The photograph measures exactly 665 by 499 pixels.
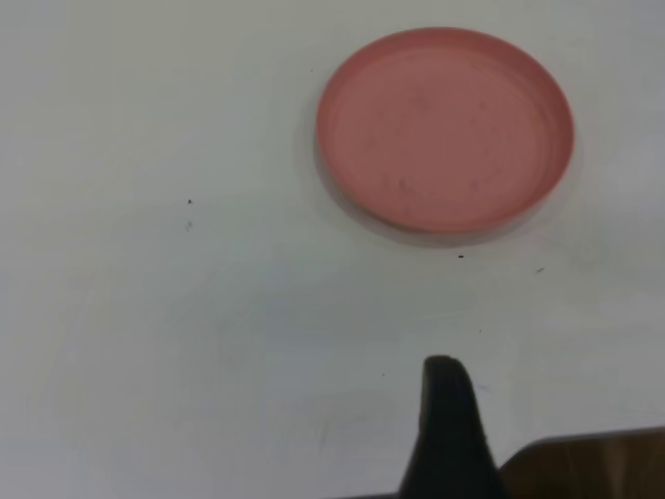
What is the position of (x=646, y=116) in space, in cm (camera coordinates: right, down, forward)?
(25.1, -11.5, 52.6)

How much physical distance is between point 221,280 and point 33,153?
0.195m

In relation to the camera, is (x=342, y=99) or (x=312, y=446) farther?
(x=342, y=99)

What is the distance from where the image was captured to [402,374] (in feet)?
1.416

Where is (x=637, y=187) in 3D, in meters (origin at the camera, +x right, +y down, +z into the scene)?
(0.230, -0.054, 0.495)

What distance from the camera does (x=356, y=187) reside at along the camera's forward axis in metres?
0.493

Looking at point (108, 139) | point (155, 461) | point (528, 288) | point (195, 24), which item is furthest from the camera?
point (195, 24)

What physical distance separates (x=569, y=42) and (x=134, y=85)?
0.379 m

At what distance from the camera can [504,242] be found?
1.561ft

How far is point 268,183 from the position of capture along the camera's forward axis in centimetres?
50.1

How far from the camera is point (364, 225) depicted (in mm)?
483

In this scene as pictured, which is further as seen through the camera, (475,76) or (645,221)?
(475,76)

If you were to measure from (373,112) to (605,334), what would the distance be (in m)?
0.247

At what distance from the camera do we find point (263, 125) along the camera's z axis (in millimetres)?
527

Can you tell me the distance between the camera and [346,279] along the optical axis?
464 millimetres

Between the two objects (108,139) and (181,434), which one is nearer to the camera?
(181,434)

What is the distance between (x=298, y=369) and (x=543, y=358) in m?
0.167

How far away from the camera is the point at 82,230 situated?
0.484 meters

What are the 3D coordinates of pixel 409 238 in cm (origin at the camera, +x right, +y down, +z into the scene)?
(5.3, -1.4, 47.8)

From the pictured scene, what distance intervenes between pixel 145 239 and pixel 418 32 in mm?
285

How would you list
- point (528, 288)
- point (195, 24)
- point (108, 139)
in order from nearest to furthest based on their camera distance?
1. point (528, 288)
2. point (108, 139)
3. point (195, 24)

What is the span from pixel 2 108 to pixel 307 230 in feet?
0.927

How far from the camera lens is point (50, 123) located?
530mm
